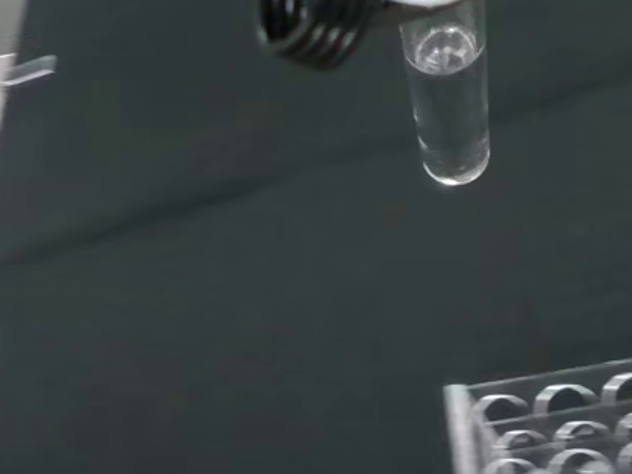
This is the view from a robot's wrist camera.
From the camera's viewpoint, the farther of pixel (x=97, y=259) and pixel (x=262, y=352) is pixel (x=97, y=259).
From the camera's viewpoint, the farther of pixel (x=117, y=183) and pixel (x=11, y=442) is pixel (x=117, y=183).
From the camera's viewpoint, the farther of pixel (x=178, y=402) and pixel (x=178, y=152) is pixel (x=178, y=152).
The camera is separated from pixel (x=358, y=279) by 489 millimetres.
